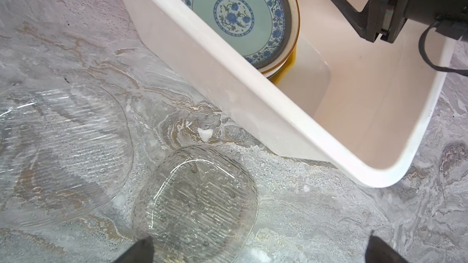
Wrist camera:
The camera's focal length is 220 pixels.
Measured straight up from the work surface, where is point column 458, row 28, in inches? Its height is 8.8 inches.
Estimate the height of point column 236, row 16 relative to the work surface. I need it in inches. It's 2.2 inches up.
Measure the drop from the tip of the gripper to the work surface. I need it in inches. The drop is 8.7 inches.
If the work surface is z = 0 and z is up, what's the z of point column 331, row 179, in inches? Its height is 0.0 inches.
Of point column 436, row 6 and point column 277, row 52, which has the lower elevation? It's point column 277, row 52.
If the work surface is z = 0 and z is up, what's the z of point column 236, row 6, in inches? It's 2.2 inches up.
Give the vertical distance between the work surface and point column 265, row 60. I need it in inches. Its height is 2.5 inches.
